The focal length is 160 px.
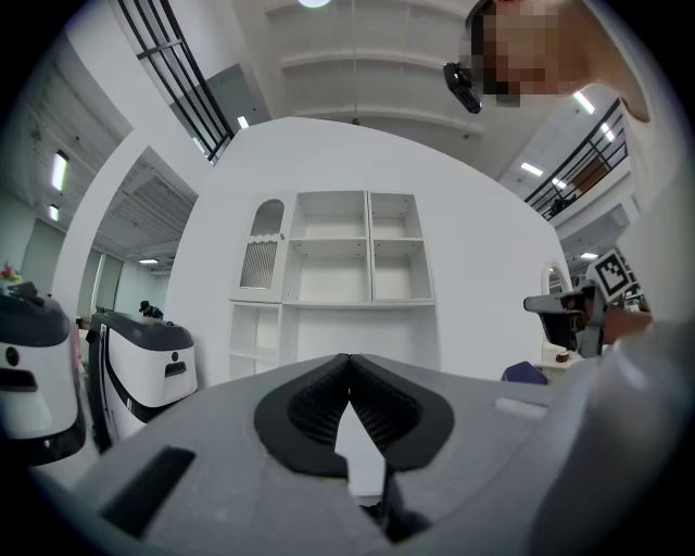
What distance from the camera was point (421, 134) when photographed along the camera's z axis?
3877 mm

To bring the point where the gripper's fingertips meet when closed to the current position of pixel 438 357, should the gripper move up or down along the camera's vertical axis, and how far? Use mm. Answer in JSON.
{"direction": "down", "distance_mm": 307}

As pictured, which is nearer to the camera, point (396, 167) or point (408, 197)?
point (408, 197)

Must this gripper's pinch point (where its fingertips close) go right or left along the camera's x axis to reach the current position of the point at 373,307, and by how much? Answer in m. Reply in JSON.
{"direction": "right", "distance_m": 0.113}

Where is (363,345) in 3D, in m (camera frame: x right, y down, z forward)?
(0.082, 0.394, 0.863)

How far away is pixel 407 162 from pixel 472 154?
5.185 m

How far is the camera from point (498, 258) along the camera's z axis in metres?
1.010

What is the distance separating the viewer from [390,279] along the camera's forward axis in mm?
958

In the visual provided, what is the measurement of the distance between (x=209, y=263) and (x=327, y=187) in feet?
3.575

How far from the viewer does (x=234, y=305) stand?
697 mm

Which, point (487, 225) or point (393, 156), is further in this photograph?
point (393, 156)

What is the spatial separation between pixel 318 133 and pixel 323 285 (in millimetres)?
1751

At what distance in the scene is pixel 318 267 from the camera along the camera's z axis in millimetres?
991

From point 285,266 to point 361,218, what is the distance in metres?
0.622

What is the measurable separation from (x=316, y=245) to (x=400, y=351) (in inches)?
29.21

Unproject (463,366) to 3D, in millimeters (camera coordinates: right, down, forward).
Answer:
(697, 559, 800)

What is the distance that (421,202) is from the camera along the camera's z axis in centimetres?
115.2

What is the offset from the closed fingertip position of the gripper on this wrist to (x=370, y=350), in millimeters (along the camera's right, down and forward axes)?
(116, 365, 745)

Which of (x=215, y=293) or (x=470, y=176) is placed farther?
(x=470, y=176)

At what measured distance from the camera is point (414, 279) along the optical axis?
896 millimetres

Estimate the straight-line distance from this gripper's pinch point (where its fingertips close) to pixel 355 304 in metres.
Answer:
0.585

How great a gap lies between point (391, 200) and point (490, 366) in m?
1.252

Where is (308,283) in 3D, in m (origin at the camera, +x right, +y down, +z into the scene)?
(-0.236, 0.054, 0.962)

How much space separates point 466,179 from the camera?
1267 millimetres

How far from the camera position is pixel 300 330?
0.892 metres

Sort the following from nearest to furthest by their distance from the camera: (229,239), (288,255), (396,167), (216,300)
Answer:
(288,255), (216,300), (229,239), (396,167)

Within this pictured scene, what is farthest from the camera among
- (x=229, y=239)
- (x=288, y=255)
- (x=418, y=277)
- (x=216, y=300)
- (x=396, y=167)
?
(x=396, y=167)
